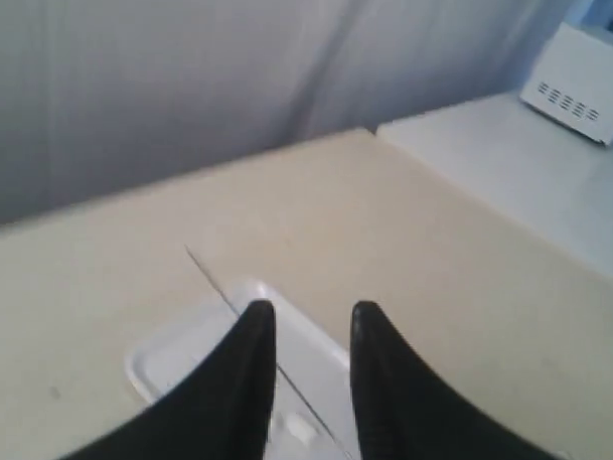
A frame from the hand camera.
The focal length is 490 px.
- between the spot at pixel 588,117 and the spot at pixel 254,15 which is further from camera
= spot at pixel 588,117
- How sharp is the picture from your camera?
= It is quite blurry, with soft edges on nearly everything in view.
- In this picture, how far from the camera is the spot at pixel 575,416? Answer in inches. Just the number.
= 23.5
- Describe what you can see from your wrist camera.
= Two dark gripper fingers point up from the bottom of the view, in front of a shallow white container on a beige surface. A thin greyish line runs diagonally across the container, and a small whitish object is near the fingers. Behind the surface is a plain grey backdrop, with a white object that has a patch of dark dots at the upper right.
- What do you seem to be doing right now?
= I seem to be reaching towards a shallow white tray on the table, perhaps for the thin stick-like item lying across it or the small pale thing in it, though the exact task isn't clear.
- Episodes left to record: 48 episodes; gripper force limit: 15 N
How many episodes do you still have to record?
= I have 48 episodes left to record.
